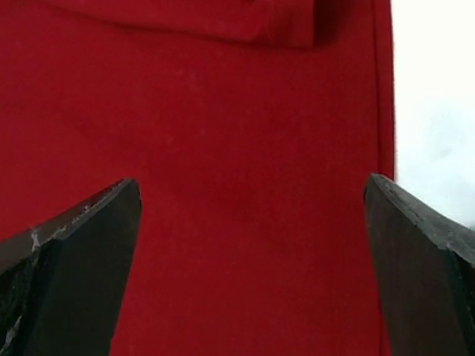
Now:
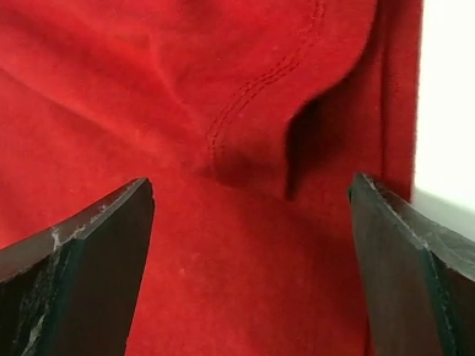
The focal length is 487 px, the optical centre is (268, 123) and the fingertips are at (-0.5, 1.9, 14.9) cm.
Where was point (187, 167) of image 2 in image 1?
[247, 36]
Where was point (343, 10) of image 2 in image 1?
out of view
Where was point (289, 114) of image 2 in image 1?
out of view
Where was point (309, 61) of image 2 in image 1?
out of view
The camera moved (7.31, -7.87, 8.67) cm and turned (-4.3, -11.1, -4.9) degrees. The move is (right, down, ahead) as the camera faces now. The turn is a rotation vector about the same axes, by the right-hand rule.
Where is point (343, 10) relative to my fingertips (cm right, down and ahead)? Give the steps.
In image 1: out of view, so can't triangulate
Depth by eye ≈ 14.9 cm
Right of the camera = (x − centre x) × depth ÷ focal length = (343 − 268) × 14.9 ÷ 487 = 2.3 cm
Down from the camera = (y − centre y) × depth ÷ focal length = (10 − 123) × 14.9 ÷ 487 = -3.5 cm
Offset = (right, down, depth) − fingertips = (2.3, -3.5, 14.9) − (-0.5, 1.9, 14.9) = (2.8, -5.4, 0.0) cm
Between the fingers? no
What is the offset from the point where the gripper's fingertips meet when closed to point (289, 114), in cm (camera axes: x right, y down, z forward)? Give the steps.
In image 1: out of view, so can't triangulate
Depth by eye ≈ 15.1 cm
Right of the camera = (x − centre x) × depth ÷ focal length = (289 − 268) × 15.1 ÷ 487 = 0.7 cm
Down from the camera = (y − centre y) × depth ÷ focal length = (114 − 123) × 15.1 ÷ 487 = -0.3 cm
Offset = (right, down, depth) − fingertips = (0.7, -0.3, 15.1) − (-0.5, 1.9, 14.9) = (1.2, -2.2, 0.2) cm
Between the fingers? no
